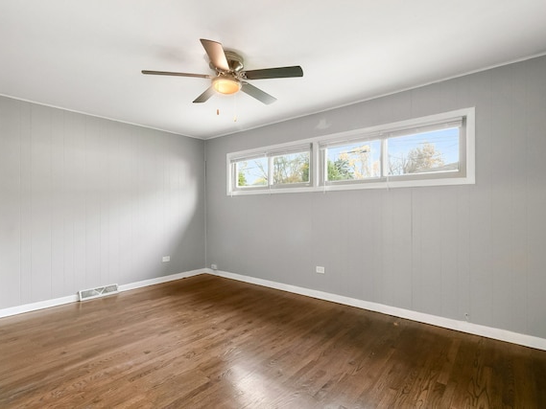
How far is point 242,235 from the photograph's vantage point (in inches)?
190

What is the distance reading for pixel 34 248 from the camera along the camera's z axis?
353 cm

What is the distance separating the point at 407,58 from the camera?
2472 millimetres

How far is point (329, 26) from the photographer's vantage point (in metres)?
2.05

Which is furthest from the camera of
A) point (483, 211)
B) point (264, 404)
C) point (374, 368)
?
point (483, 211)

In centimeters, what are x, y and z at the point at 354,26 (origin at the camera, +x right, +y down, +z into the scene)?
(62, -134, 204)

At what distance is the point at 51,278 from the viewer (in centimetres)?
367

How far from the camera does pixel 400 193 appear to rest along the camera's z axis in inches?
123

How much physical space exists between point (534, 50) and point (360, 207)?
6.98 ft

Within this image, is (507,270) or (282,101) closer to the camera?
(507,270)

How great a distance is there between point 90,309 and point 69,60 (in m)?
2.89

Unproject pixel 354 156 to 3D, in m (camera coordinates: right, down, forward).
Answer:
(1.08, -0.63, 3.57)

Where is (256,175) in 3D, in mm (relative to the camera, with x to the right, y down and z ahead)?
(-281, -501, 4749)

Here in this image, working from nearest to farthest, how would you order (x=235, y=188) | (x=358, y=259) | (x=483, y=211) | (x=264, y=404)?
(x=264, y=404) < (x=483, y=211) < (x=358, y=259) < (x=235, y=188)

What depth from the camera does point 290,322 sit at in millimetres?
3061

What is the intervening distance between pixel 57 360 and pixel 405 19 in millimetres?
3880

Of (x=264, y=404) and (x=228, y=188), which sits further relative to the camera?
(x=228, y=188)

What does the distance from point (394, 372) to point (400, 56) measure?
8.80ft

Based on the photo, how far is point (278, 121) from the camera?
14.0 feet

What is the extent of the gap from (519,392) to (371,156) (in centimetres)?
251

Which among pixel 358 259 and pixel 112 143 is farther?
pixel 112 143

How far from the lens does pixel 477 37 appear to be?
215cm

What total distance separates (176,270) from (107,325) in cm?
194
